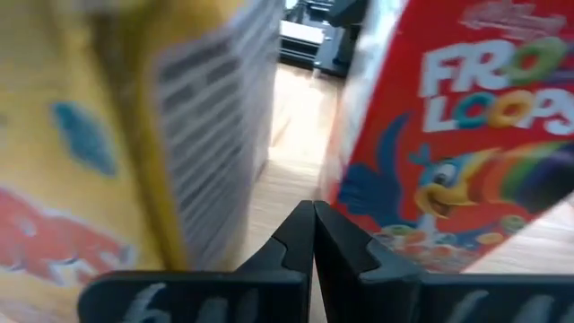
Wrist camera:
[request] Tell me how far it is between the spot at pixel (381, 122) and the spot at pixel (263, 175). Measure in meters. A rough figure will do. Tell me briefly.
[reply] approx 0.10 meters
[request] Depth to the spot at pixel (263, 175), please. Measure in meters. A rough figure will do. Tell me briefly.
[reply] It's roughly 0.16 meters from the lens.
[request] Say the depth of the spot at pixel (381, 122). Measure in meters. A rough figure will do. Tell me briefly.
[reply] Estimated at 0.08 meters.
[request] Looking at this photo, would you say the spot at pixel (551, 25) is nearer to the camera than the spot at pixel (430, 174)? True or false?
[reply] true
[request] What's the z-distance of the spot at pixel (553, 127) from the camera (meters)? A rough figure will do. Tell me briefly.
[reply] It's 0.07 meters away.
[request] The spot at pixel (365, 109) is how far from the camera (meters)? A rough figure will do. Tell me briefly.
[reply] About 0.08 meters from the camera.
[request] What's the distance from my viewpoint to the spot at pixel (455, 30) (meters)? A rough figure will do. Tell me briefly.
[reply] It's roughly 0.06 meters from the lens.
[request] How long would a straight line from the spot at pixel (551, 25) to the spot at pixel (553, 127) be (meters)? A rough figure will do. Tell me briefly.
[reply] Somewhere around 0.03 meters.
